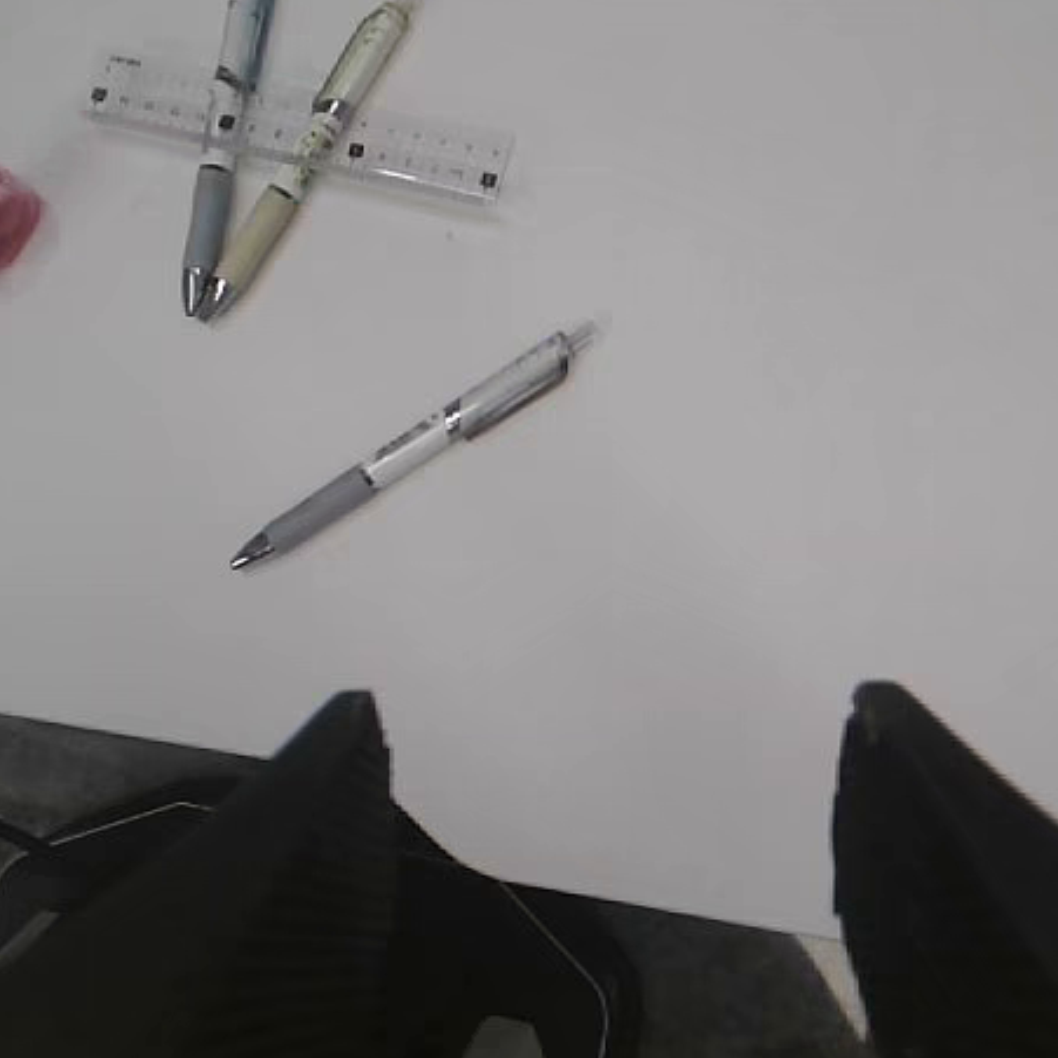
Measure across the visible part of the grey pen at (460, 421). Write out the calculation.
Physical size ≈ 14.7 cm
Opposite edges: (238, 568), (594, 333)
Size in the image = sqrt((594 - 238)^2 + (568 - 333)^2) = 427 px
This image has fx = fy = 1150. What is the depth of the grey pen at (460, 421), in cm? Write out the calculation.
Depth = focal length * physical size / size in the image = 1150 * 14.7 / 427 = 39.6 cm
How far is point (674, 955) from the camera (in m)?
1.146
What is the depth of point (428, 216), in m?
0.423
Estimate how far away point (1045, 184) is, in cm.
41.2
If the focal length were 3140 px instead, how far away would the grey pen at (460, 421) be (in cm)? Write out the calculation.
Depth = focal length * physical size / size in the image = 3140 * 14.7 / 427 = 108.1 cm
